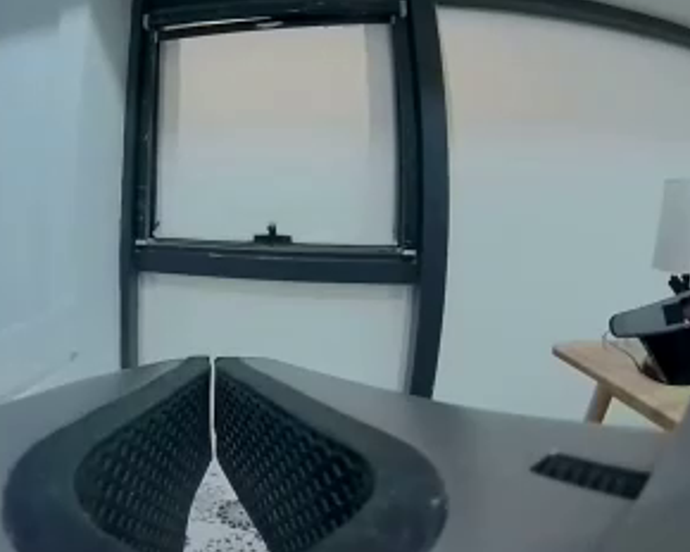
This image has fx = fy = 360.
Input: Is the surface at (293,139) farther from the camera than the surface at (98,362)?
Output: Yes
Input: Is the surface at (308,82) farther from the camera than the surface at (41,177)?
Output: Yes
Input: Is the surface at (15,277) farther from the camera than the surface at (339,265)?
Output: No
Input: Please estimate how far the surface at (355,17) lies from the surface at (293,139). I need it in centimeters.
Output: approx 42.6 cm
